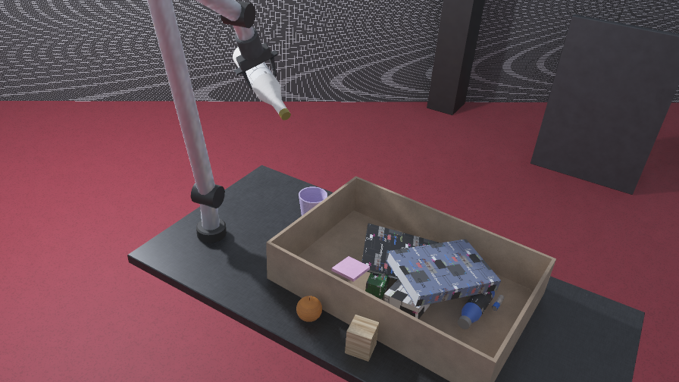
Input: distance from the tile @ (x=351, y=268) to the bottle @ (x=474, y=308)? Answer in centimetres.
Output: I'd say 31 cm.
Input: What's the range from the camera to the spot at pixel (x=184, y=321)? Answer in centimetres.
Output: Around 227 cm.
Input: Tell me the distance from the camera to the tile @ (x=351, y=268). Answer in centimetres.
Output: Maybe 137 cm.
